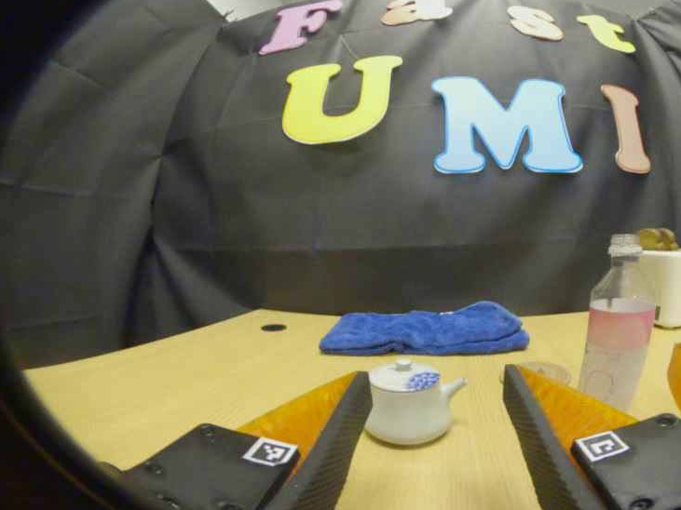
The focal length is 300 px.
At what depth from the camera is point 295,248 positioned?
77.0cm

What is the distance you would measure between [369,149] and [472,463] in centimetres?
73.2

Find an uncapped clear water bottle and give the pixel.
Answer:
(618, 329)

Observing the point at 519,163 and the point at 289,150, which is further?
the point at 289,150

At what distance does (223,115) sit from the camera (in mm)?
830

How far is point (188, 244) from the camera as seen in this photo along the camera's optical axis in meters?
0.846

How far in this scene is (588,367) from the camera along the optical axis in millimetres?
168

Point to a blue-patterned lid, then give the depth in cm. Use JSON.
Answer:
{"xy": [405, 376], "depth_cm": 22.8}

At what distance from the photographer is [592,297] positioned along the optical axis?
0.578 ft

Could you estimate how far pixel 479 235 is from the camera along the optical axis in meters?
0.630

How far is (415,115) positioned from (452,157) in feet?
0.534

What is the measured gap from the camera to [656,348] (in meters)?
0.241

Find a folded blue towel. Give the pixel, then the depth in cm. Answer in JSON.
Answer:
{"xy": [427, 329], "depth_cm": 48.7}

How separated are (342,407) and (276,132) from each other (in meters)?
0.824

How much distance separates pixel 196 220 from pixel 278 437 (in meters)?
0.887

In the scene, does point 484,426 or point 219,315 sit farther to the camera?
point 219,315

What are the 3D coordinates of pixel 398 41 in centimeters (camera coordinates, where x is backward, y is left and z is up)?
(-67.1, -10.9, 72.6)

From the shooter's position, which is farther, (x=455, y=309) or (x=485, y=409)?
(x=455, y=309)

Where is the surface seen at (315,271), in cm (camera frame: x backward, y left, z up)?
(-76.3, 6.6, -4.7)

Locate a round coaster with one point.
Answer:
(540, 368)

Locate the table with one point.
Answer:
[161,385]

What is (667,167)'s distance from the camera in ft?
1.384
